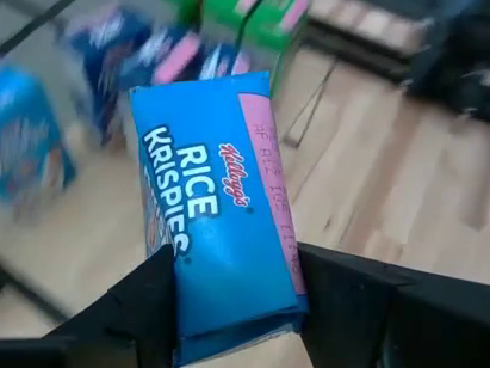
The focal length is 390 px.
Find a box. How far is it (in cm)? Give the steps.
Pixel: (218, 209)
Endpoints: (192, 82), (239, 347)
Span in the image = sqrt((239 - 192)^2 + (347 - 82)^2) = 269 px
Actual span ≈ 7.0 cm
Depth = focal length * actual span / span in the image = 390 * 7.0 / 269 = 10.1 cm
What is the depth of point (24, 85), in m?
0.283
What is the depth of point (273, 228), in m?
0.094
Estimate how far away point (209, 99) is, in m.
0.104
